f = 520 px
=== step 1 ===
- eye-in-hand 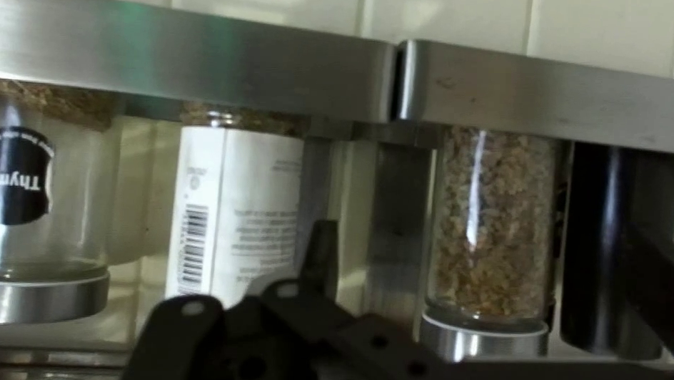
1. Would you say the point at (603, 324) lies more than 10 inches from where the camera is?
nope
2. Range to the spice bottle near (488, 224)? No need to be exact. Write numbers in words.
seven inches
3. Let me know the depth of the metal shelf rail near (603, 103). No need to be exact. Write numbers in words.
six inches
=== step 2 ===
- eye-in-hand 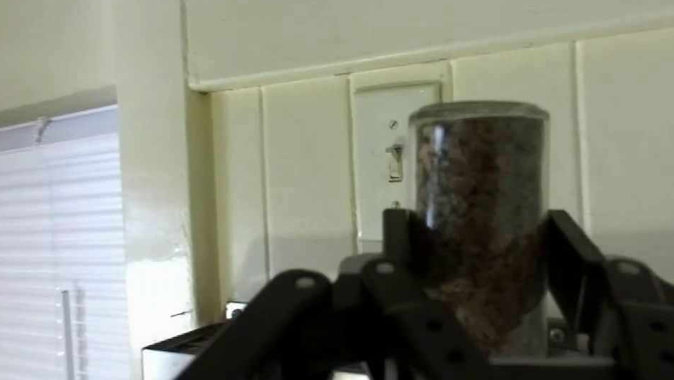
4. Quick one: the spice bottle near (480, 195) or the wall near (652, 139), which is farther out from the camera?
the wall
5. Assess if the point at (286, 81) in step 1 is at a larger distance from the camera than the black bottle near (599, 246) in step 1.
nope
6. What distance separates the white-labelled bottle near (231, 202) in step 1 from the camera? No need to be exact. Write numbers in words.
six inches
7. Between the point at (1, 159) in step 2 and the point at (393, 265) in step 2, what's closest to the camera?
the point at (393, 265) in step 2
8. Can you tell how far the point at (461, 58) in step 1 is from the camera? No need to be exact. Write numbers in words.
six inches
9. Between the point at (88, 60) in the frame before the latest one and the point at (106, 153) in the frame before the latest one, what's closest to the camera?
the point at (88, 60) in the frame before the latest one
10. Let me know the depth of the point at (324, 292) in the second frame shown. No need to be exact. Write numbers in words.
five inches
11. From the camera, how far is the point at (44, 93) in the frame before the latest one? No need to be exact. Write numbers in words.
seven inches
